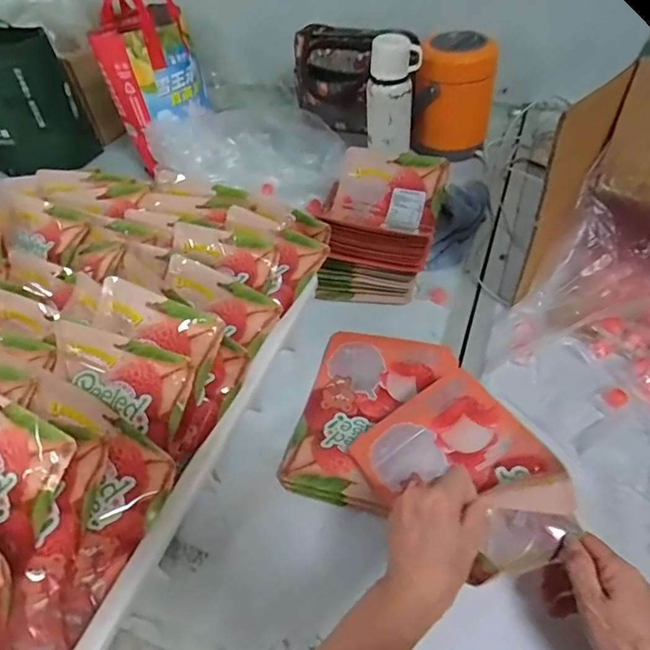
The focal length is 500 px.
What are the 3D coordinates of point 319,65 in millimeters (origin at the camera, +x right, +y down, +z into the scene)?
(-13, -554, 1063)

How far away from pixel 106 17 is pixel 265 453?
87.1 centimetres

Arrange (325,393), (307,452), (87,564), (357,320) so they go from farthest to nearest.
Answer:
(357,320) → (325,393) → (307,452) → (87,564)

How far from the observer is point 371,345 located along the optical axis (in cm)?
66.6

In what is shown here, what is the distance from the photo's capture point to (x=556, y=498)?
40.4 cm

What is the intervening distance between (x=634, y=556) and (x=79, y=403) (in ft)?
1.756

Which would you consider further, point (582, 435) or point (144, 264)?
point (144, 264)

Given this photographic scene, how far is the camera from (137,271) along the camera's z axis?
624mm

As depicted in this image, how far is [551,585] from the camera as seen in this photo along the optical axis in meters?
0.434

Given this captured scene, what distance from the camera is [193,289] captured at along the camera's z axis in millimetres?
590

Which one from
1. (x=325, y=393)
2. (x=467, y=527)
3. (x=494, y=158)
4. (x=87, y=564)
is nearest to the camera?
(x=467, y=527)

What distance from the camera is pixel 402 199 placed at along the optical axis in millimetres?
792

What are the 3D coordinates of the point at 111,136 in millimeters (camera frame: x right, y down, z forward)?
(-510, -449, 1187)

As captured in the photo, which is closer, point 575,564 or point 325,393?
point 575,564

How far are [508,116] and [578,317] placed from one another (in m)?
0.720

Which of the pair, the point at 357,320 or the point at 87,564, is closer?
the point at 87,564

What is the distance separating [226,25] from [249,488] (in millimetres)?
1220

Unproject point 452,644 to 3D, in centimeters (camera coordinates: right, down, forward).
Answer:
(10.8, 27.0, 42.1)

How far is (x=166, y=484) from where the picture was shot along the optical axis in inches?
17.19

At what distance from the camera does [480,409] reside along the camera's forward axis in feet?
1.735

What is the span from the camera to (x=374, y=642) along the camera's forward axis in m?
0.326

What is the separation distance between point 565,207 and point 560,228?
0.029m

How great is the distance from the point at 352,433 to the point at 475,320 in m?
0.249
